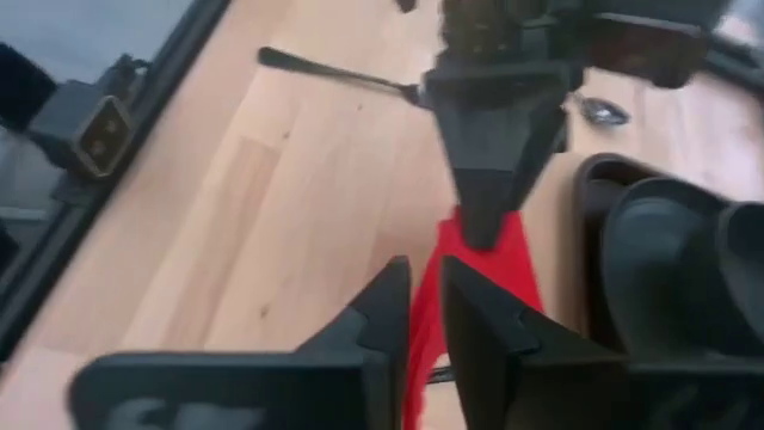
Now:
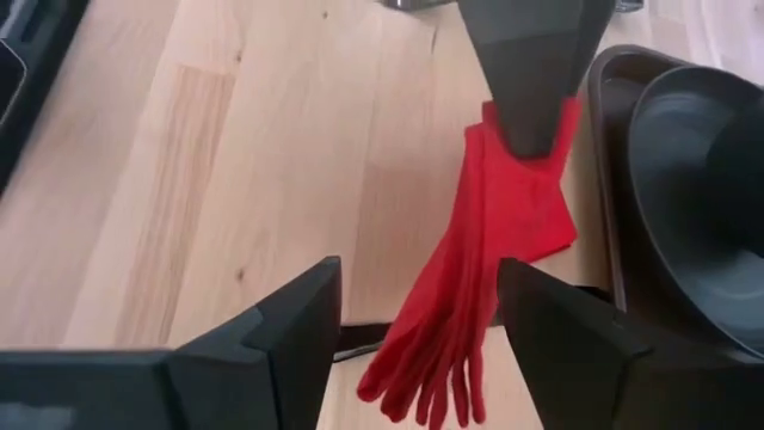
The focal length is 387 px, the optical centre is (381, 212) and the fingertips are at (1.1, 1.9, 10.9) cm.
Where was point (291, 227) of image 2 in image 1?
[311, 276]
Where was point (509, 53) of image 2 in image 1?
[470, 177]
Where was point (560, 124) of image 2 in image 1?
[502, 230]
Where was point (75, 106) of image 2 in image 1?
[159, 162]
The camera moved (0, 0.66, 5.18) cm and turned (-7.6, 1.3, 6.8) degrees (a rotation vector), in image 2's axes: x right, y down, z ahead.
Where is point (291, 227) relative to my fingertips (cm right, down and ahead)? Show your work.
Same point in image 1: (311, 276)
Lens distortion: small
Without the rotation = (311, 276) rotated by (7.6, -1.3, -6.8) degrees = (308, 233)
Disparity in x = 308 − 291 = 17 px
Pixels from centre = 308 − 381 = -73 px
Depth = (focal length × move right − pixels from centre × move ahead) / disparity = (387 × 0 − (-73) × 5.18) / 17 = (0 − (-378.14)) / 17 = 378.14 / 17 = 22.2 cm
Right of the camera = (x − centre x) × depth / focal length = (291 − 381) × 22.2 / 387 = -5.2 cm
Down from the camera = (y − centre y) × depth / focal length = (227 − 212) × 22.2 / 387 = 0.9 cm
From the fingertips = (right, down, depth) − fingertips = (-5.2, 0.9, 22.2) − (1.1, 1.9, 10.9) = (-6.3, -1.0, 11.3) cm
Would closing now pinch that exact spot? no
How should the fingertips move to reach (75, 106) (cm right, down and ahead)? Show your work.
Same point in image 1: (159, 162)
Lens distortion: small
Without the rotation = (159, 162) rotated by (7.6, -1.3, -6.8) degrees = (134, 136)
Disparity in x = 134 − 75 = 59 px
Pixels from centre = 134 − 381 = -247 px
Depth = (focal length × move right − pixels from centre × move ahead) / disparity = (387 × 0 − (-247) × 5.18) / 59 = (0 − (-1279.46)) / 59 = 1279.46 / 59 = 21.7 cm
Right of the camera ≈ -17.4 cm
Down from the camera ≈ -6.0 cm
From the fingertips = (right, down, depth) − fingertips = (-17.4, -6.0, 21.7) − (1.1, 1.9, 10.9) = (-18.5, -7.9, 10.8) cm
Would closing now pinch that exact spot? no
